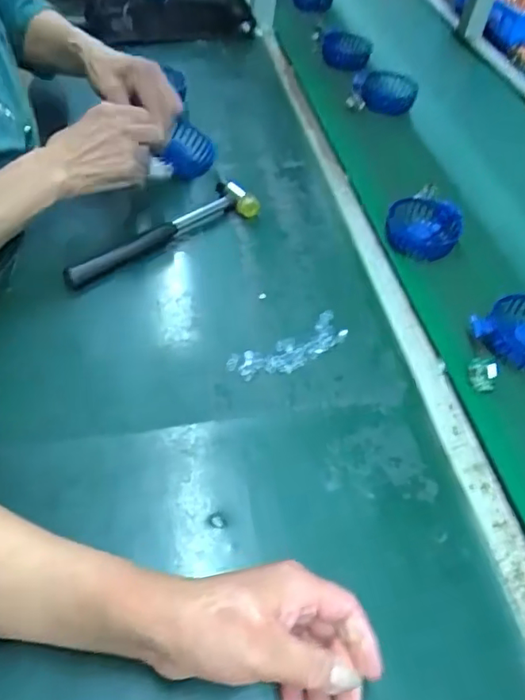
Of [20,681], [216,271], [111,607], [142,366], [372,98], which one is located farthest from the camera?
[372,98]

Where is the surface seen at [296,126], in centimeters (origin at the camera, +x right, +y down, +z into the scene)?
(4.7, -30.4, 73.1)

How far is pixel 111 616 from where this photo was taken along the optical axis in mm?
297

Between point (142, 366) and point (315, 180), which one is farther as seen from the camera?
point (315, 180)

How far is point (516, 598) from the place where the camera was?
402mm

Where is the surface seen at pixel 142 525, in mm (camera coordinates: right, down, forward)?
(-92, 134, 409)

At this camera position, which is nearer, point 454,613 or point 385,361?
point 454,613

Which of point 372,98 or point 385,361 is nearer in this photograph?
point 385,361

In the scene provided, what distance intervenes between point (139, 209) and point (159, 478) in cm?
30.1

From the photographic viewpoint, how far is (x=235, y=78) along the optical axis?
0.895 meters

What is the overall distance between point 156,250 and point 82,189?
0.319 ft

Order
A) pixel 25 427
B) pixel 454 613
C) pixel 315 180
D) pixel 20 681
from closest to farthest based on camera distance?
1. pixel 20 681
2. pixel 454 613
3. pixel 25 427
4. pixel 315 180

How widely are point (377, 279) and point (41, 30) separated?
52.3 centimetres

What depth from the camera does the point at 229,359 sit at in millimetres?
506

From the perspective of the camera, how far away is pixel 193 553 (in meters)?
0.402

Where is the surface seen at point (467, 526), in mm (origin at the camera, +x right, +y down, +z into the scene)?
(166, 143, 435)

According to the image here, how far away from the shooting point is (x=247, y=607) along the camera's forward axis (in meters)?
0.293

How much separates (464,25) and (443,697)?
112.4cm

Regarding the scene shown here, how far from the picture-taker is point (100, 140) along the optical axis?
531 mm

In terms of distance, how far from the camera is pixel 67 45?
2.190ft

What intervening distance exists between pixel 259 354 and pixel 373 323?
0.130m

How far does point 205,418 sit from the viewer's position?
47.9cm

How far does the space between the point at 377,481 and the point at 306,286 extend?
22.8 centimetres
